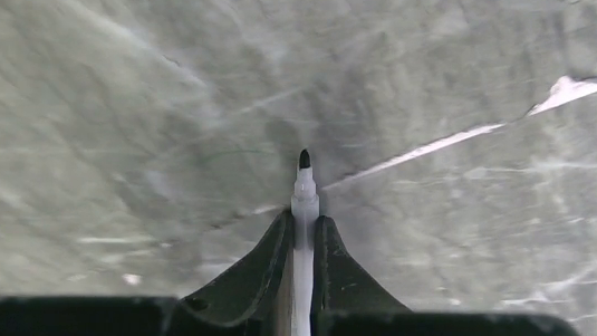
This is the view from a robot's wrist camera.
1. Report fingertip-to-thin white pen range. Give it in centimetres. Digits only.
1.0
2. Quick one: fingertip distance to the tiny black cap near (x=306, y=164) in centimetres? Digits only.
2.3
